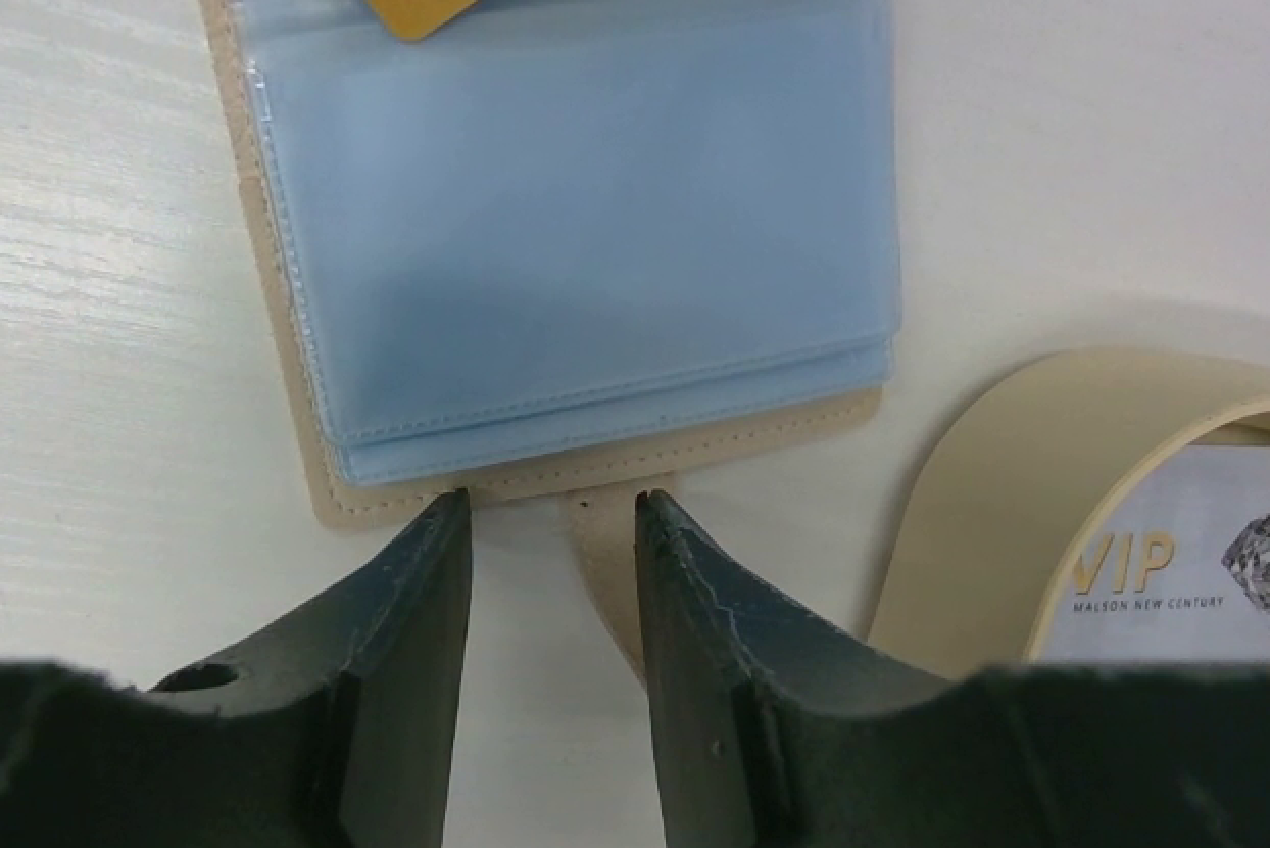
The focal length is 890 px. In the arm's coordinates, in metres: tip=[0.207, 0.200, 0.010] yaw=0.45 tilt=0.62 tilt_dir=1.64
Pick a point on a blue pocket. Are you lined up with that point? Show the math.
Blue pocket: at (584, 180)
Spot straight below the gripper: (543, 496)
Error right in the picture ≈ 0.005 m
Error up in the picture ≈ 0.053 m
Picture right, in the arm's axes = (cos(yaw), sin(yaw)) = (cos(0.45), sin(0.45)) = (0.900, 0.435)
Picture up, in the arm's axes = (-sin(yaw), cos(yaw)) = (-0.435, 0.900)
Move = error right · picture right + error up · picture up = 0.005 · (0.900, 0.435) + 0.053 · (-0.435, 0.900) = (-0.019, 0.050) m
New position = tip + move = (0.207, 0.200) + (-0.019, 0.050) = (0.188, 0.250) m
Distance to move = √((-0.019)² + 0.050²) = 0.053 m
Lined up (within 0.02 m)? 0.053 ≥ 0.02, so no
